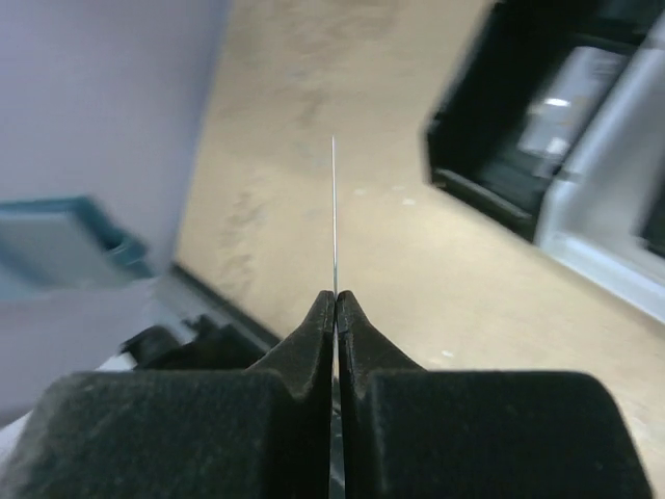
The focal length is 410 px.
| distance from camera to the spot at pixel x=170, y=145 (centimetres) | 74.5 |
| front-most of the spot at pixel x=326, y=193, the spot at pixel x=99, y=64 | spot at pixel x=326, y=193 |
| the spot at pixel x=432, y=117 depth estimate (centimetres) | 34.4 |
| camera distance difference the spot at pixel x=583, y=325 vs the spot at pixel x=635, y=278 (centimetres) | 5.5 |
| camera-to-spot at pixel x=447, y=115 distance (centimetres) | 34.5 |
